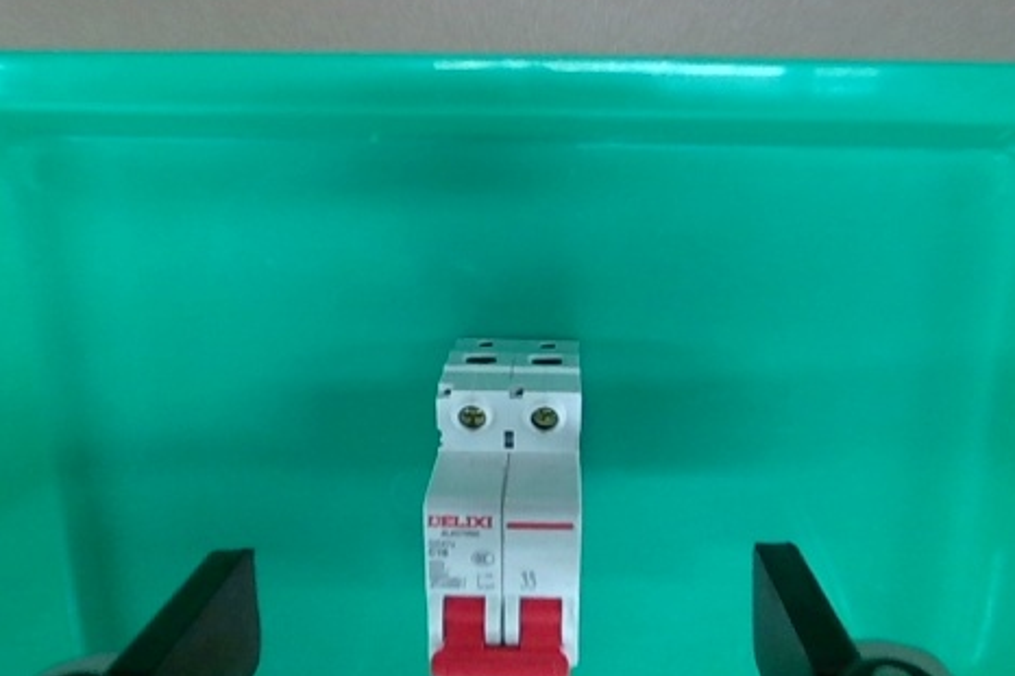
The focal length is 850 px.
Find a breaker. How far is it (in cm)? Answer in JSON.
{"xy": [506, 491], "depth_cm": 19.3}
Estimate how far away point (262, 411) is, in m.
0.255
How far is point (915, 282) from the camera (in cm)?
24.4
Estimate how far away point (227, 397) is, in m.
0.254
